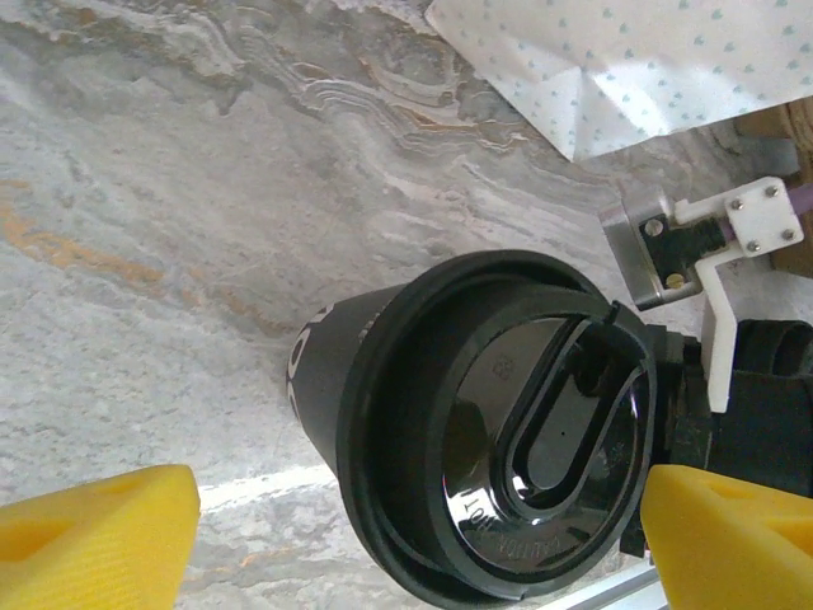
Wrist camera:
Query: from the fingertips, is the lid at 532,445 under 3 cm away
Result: No.
